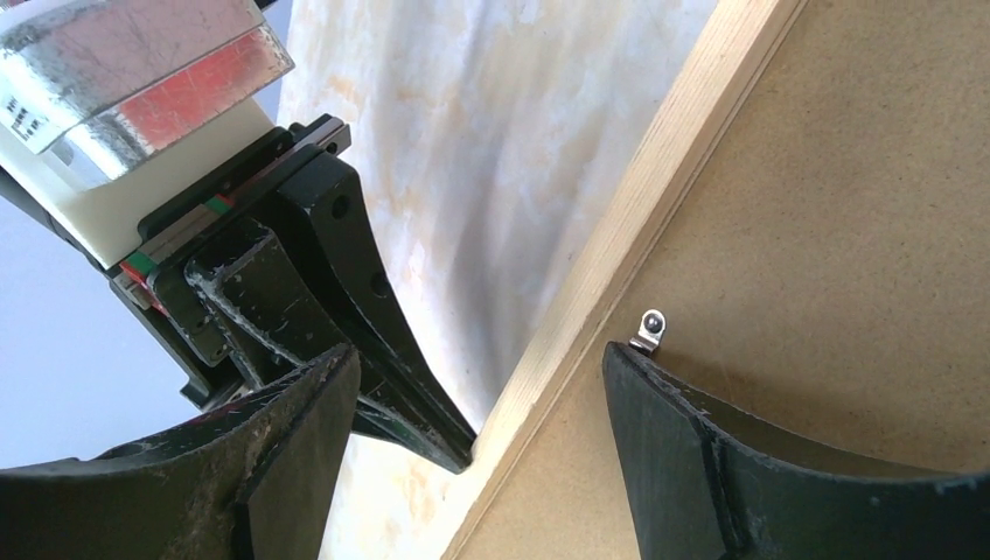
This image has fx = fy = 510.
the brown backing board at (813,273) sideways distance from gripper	3.0 in to the right
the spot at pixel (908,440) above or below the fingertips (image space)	below
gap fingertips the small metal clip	1.9 in
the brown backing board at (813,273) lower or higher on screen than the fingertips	higher
